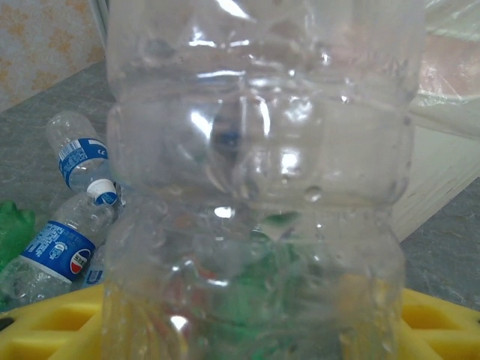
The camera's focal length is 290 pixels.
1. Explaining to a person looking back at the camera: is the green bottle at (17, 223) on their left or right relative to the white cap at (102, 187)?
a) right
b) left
a
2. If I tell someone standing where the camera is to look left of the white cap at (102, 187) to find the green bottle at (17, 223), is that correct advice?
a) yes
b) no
a
